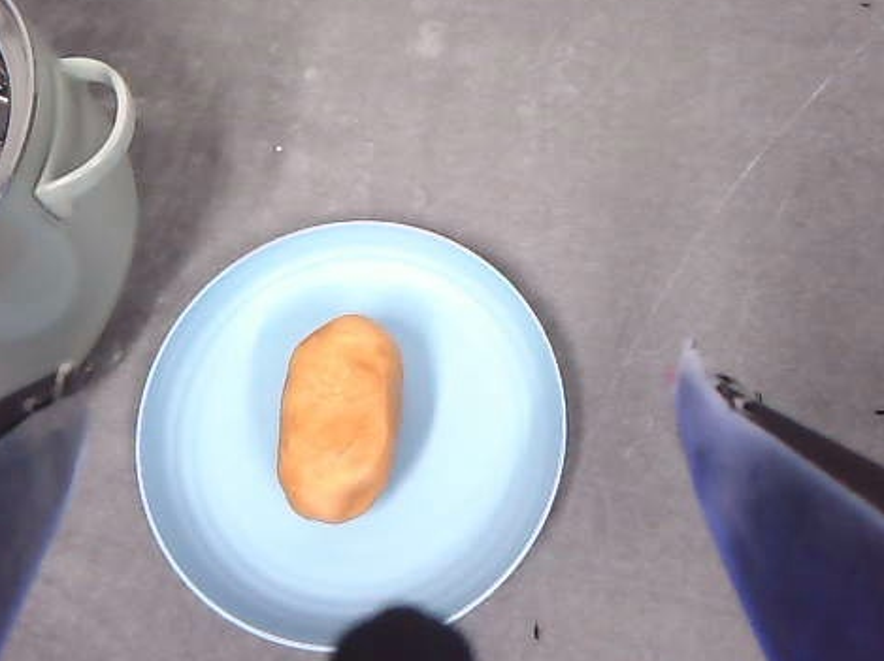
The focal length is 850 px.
| end effector approach offset of the plate at [458, 515] | 19.8 cm |
| end effector approach offset of the potato at [342, 398] | 19.6 cm |
| the potato at [342, 398] offset from gripper (L/R) | 1.9 cm left |
| the plate at [458, 515] horizontal side vs hand | right |
